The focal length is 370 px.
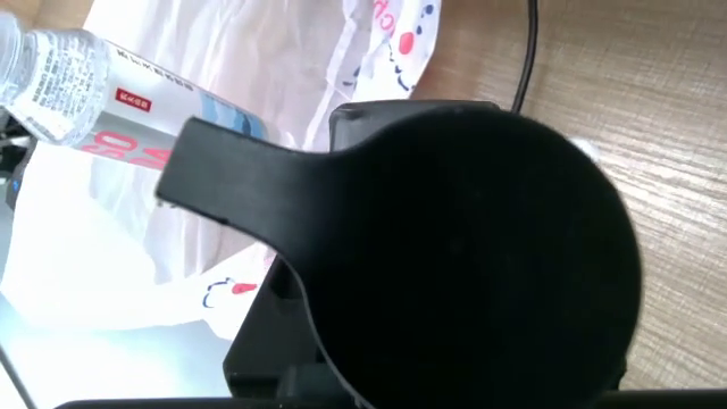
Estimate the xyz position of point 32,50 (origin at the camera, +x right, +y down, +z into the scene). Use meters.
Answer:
(-0.131, -0.060, 0.146)

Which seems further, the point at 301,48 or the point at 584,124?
the point at 301,48

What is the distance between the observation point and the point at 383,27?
0.870ft

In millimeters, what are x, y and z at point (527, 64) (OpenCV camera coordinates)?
(93, -80, 213)

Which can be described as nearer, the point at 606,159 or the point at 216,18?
the point at 606,159

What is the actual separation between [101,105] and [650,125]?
262 mm

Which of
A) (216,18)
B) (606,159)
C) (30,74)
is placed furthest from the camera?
(216,18)

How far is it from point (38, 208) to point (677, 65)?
0.357m

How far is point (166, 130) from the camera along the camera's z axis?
0.192m

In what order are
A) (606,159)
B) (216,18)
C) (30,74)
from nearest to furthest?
(30,74) < (606,159) < (216,18)

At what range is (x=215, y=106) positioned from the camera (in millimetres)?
216

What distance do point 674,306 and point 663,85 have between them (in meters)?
0.109

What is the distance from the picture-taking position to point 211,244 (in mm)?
298

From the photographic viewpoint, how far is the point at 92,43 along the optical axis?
0.164 meters

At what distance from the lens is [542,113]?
0.212 meters

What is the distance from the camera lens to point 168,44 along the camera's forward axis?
0.253m

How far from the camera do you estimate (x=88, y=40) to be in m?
0.163

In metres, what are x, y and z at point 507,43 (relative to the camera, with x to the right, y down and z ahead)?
(0.086, -0.096, 0.225)

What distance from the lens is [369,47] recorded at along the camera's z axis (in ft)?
0.894

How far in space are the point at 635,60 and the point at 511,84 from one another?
0.061m

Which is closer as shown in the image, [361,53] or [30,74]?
[30,74]

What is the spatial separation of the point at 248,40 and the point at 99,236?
18.3 cm

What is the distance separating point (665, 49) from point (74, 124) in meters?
0.288
